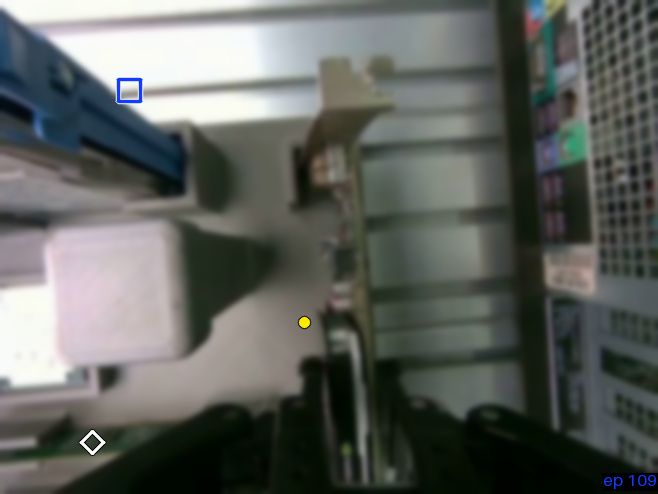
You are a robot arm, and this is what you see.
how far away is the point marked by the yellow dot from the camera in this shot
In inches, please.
8.7
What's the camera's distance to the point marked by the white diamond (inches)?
7.8
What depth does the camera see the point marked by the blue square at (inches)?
8.6
